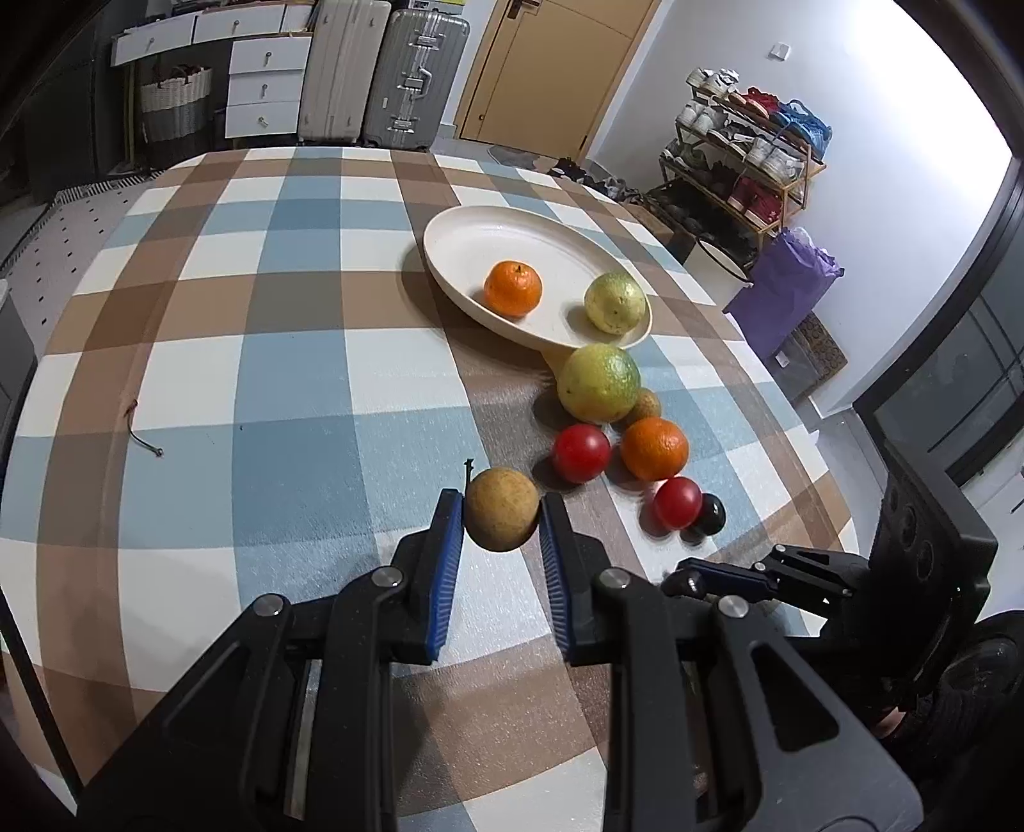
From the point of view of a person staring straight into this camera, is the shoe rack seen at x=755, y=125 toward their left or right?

left

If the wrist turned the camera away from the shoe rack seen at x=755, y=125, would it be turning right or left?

left

